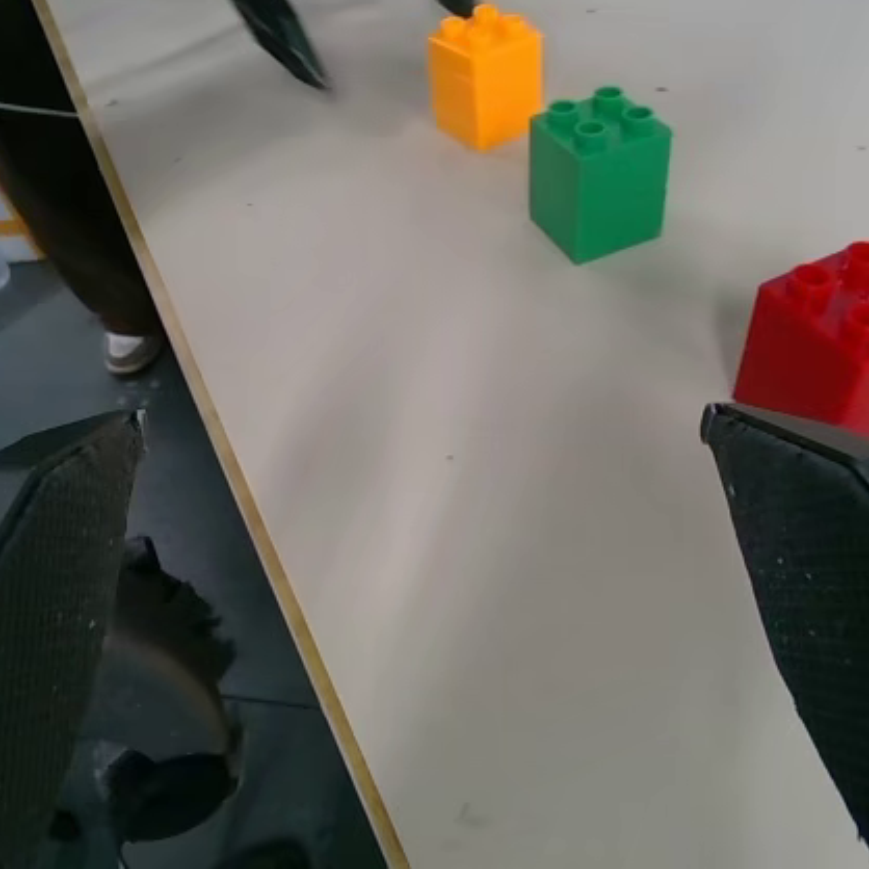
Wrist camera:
How wide is the orange cube at column 483, row 59, so I know how far to open the claw? Answer in cm. Format: JSON
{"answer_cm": 4.2}
Tell me the distance from the camera to the red cube at column 853, row 339. Answer in cm. Format: JSON
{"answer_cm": 16.9}
Length of the straight line joining the orange cube at column 483, row 59 and the red cube at column 853, row 339? Answer in cm. Format: JSON
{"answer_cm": 17.3}
Camera distance of the orange cube at column 483, row 59? Answer in cm. Format: JSON
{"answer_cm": 29.3}
